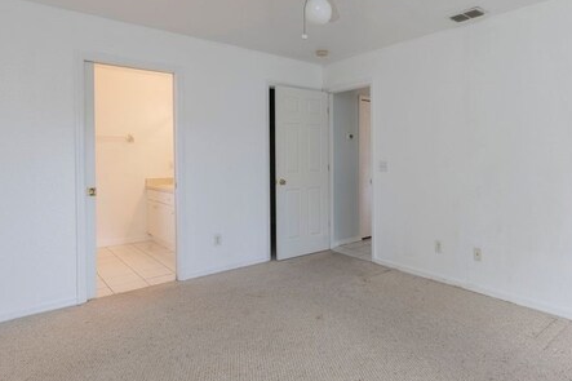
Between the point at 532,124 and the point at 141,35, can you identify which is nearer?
the point at 532,124

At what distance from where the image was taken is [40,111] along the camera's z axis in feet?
10.5

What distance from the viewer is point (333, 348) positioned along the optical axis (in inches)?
97.8

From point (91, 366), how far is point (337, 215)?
3258mm

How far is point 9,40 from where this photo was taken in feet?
9.98

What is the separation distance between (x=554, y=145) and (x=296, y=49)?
2.76 metres

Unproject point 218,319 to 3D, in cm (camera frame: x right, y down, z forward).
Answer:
(-49, 98, 302)

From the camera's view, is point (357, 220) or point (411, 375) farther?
point (357, 220)

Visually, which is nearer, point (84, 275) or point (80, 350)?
point (80, 350)

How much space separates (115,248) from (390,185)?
3.88 metres

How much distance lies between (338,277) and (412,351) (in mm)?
1526

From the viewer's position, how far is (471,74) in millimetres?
3144

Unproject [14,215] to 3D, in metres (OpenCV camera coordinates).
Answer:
(-2.07, 0.17, 3.17)

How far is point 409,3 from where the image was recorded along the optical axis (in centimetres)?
274

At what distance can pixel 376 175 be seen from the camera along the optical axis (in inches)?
165

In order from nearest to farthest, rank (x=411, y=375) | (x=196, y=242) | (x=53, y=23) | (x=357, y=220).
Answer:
(x=411, y=375), (x=53, y=23), (x=196, y=242), (x=357, y=220)

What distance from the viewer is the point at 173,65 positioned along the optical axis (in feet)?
12.2

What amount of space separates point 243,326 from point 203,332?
0.28 metres

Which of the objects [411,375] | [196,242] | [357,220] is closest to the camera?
[411,375]

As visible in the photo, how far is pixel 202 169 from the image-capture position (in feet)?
13.1

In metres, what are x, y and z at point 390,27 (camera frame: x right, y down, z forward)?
(1.00, -1.55, 3.30)

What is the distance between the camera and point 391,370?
2192 millimetres

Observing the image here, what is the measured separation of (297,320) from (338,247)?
87.2 inches
